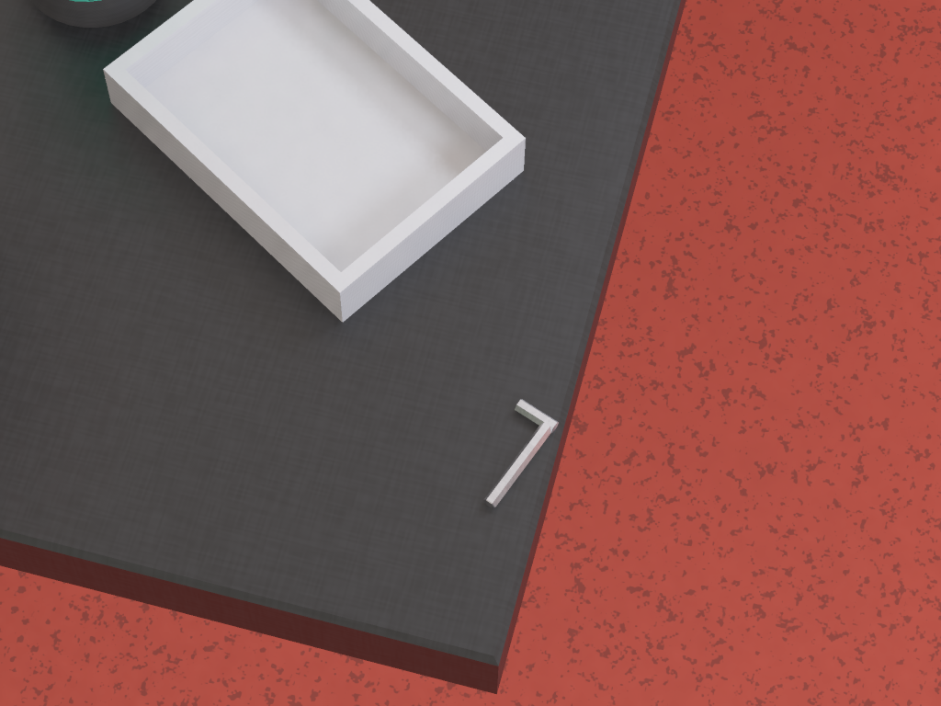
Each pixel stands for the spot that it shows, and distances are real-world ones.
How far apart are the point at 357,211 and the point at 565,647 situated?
710mm

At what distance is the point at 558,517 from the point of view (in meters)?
1.449

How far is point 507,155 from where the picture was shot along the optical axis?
28.93 inches

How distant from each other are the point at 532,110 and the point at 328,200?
0.242ft

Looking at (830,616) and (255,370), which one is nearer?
(255,370)

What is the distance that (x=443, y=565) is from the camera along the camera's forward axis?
69.4 cm

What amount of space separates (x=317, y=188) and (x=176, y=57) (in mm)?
66

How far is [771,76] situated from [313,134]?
88.1 cm

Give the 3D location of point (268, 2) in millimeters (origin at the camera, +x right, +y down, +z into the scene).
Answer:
(-66, -115, 777)

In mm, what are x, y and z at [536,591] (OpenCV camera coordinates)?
(40, 144, 1427)

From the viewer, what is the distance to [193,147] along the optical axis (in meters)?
0.733

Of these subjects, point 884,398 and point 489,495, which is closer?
point 489,495

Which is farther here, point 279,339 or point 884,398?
point 884,398

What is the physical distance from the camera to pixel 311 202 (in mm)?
744

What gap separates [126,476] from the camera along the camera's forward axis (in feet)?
2.315

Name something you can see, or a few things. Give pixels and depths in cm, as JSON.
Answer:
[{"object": "hex key", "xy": [525, 453], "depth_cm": 70.6}]

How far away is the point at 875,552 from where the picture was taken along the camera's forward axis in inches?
56.71

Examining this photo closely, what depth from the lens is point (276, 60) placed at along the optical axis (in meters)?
0.767
